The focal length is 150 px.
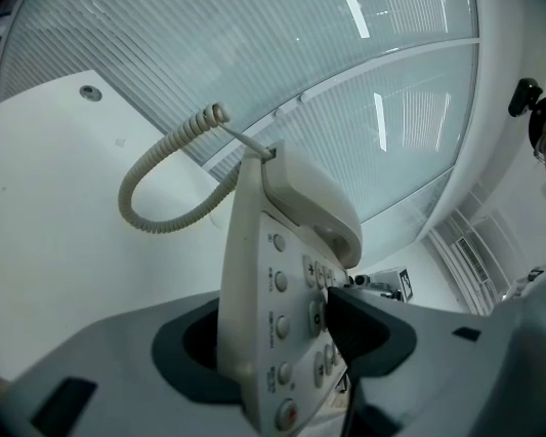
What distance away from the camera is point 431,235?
90.17 inches

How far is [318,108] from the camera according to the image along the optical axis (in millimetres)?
472

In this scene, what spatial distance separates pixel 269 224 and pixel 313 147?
0.627 metres

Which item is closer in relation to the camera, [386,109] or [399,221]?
[386,109]

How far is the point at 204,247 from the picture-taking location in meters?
0.356

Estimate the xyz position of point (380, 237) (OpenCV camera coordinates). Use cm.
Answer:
(131.1, 23.6, 162.5)

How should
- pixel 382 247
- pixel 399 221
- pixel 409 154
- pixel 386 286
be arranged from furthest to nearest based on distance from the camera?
pixel 382 247, pixel 399 221, pixel 409 154, pixel 386 286

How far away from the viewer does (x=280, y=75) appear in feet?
1.206

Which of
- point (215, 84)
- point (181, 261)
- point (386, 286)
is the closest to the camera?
point (386, 286)

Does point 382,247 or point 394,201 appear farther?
point 382,247

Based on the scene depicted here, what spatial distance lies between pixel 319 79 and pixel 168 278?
0.670m

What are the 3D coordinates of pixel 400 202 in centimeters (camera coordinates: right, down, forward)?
(110.8, -14.1, 109.6)

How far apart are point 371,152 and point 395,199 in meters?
0.665

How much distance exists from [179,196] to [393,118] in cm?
91.1

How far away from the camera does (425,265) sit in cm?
232.3

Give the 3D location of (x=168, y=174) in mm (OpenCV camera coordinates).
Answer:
(-268, -110, 353)

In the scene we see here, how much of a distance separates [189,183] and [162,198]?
11.6cm

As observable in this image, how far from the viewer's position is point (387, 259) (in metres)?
2.634

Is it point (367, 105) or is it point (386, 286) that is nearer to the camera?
point (386, 286)

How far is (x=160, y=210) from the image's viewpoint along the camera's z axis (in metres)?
0.293

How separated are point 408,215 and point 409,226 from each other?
18.06 inches

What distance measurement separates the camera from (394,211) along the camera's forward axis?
120.9cm

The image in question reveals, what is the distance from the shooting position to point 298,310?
2.89 inches
